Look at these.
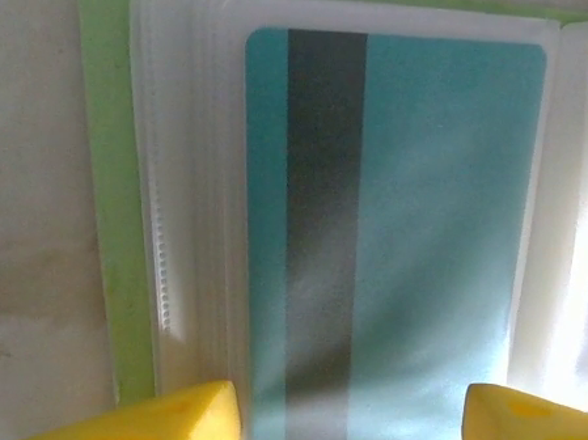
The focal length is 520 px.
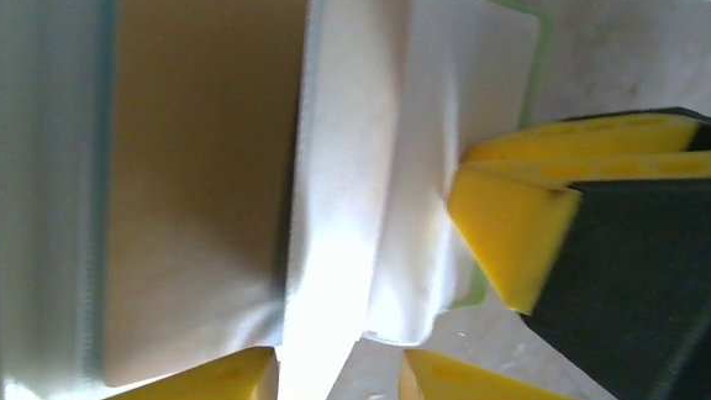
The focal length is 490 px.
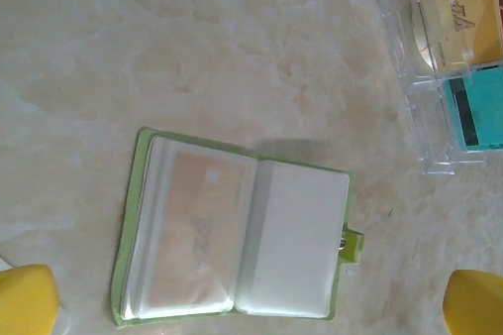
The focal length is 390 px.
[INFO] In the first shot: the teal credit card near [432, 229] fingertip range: 36 millimeters
